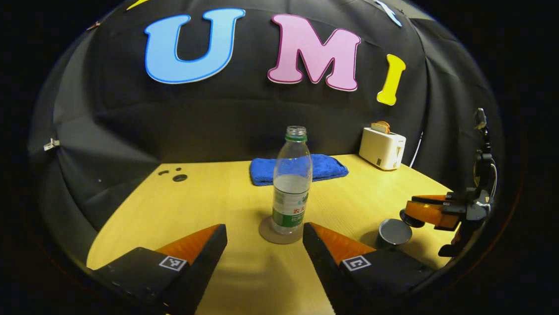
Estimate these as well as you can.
Report the depth value at the yellow wooden table at [226, 206].
(A) 38.6 centimeters
(B) 144.7 centimeters
(C) 74.7 centimeters
Answer: A
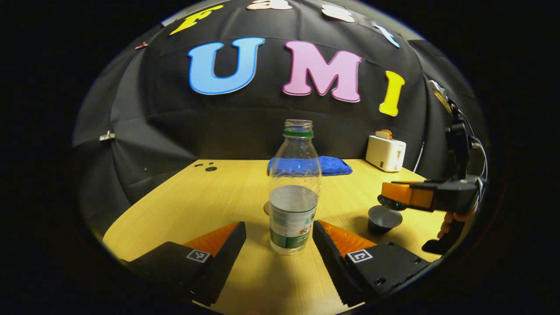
Report the depth value at the spot at [297, 96].
(A) 192.7 centimeters
(B) 50.2 centimeters
(C) 98.3 centimeters
(D) 25.6 centimeters
Answer: B
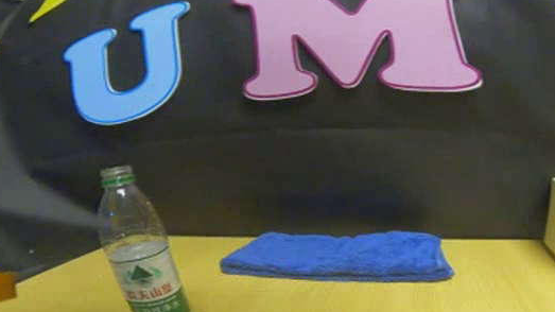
Report the depth value at the spot at [96, 105].
(A) 15.0 centimeters
(B) 7.4 centimeters
(C) 30.4 centimeters
(D) 61.5 centimeters
Answer: D
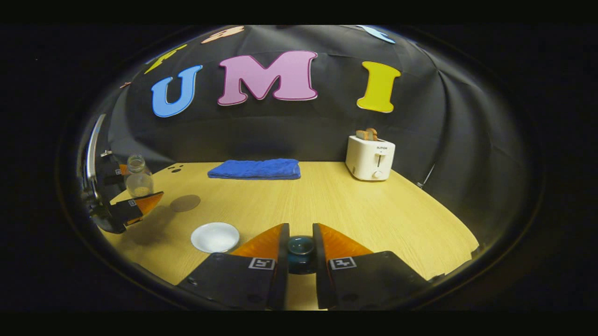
Report the depth value at the dark lid at [300, 247].
(A) 10.8 centimeters
(B) 20.1 centimeters
Answer: A
